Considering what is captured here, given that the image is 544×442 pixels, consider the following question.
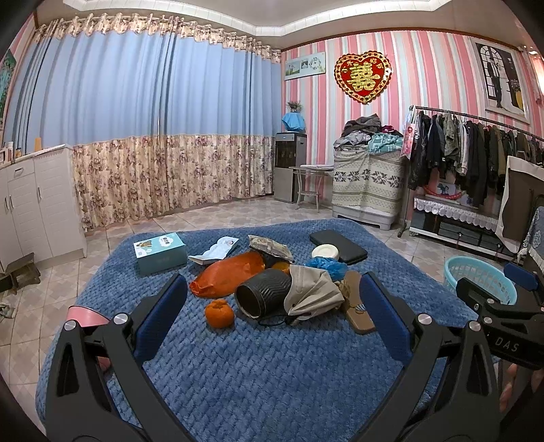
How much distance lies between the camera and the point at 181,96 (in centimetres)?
205.1

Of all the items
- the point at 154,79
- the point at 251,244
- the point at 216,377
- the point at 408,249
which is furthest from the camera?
the point at 154,79

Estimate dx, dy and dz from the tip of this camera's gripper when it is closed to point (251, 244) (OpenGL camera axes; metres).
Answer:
(-0.039, -0.019, -0.271)

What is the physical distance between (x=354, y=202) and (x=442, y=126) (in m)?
1.31

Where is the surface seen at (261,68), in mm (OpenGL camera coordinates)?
(-162, 2317, -2684)

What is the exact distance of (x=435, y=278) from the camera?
3.672 feet

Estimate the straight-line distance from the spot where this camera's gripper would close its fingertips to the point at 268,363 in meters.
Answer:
0.16

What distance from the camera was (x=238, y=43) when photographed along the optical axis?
2.28 metres

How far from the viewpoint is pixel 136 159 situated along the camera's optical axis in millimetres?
1886

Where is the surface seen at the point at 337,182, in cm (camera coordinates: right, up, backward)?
(75.7, 39.5, -232.0)

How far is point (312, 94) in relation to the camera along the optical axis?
2.74m

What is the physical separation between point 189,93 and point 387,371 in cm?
281.8

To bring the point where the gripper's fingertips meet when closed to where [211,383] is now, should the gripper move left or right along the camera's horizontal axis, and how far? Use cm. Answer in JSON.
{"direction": "left", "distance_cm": 6.9}

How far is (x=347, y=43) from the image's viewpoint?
2.08 metres

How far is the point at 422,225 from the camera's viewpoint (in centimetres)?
178.4

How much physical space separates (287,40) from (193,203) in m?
2.92

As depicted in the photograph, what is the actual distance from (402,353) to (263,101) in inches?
132.91

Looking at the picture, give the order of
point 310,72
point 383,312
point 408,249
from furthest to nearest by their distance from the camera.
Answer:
point 310,72 → point 408,249 → point 383,312

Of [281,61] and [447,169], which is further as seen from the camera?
[281,61]

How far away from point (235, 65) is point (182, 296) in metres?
3.21

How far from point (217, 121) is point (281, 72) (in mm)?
1572

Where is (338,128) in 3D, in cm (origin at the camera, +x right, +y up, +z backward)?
(91.5, 121.9, -263.3)

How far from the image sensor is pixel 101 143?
154.8cm

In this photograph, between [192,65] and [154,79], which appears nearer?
[154,79]

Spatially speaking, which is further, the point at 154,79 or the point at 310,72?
the point at 310,72

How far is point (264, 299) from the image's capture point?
27.1cm

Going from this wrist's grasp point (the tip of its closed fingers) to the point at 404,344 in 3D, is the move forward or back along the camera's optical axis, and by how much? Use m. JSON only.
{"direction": "back", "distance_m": 0.075}
